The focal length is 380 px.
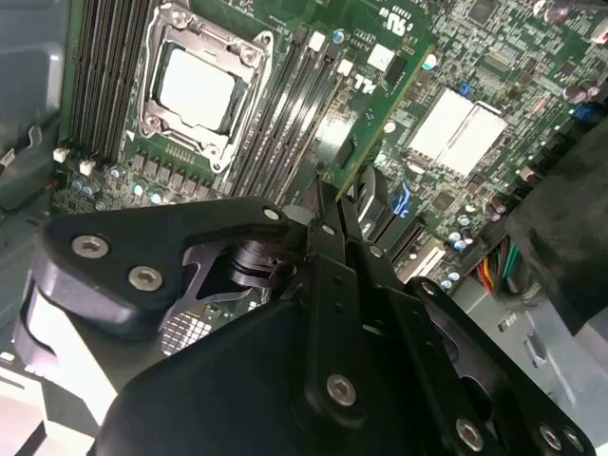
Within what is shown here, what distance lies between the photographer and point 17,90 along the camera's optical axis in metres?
0.230

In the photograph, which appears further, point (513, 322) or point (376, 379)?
point (513, 322)

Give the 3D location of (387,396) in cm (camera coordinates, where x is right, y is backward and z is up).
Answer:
(1.7, -7.6, -3.5)

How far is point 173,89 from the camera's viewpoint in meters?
0.243

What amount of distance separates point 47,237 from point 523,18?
24.4 centimetres

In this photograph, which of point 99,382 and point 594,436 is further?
point 594,436

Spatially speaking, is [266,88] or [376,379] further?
[266,88]

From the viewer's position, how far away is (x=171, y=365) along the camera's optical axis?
6.4 cm

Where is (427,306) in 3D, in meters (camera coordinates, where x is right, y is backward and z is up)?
(0.039, -0.117, -0.025)

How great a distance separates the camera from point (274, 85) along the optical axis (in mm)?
238

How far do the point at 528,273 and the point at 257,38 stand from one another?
0.214 m

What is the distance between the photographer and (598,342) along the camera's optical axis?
0.509 ft

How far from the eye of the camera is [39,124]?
10.35 inches

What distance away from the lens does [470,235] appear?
0.874 ft

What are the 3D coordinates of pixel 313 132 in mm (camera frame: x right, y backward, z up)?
(7, -251, 62)

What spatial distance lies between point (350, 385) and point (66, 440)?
216 mm

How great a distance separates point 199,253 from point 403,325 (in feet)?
0.175

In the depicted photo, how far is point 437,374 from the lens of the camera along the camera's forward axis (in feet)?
0.256

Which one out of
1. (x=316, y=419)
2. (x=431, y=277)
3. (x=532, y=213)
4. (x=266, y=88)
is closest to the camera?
(x=316, y=419)

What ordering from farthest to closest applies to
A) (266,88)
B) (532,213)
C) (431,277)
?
(431,277) → (266,88) → (532,213)

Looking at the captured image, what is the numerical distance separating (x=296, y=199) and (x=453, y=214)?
0.113m

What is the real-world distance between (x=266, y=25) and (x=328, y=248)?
165 millimetres

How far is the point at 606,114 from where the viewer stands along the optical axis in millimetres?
210
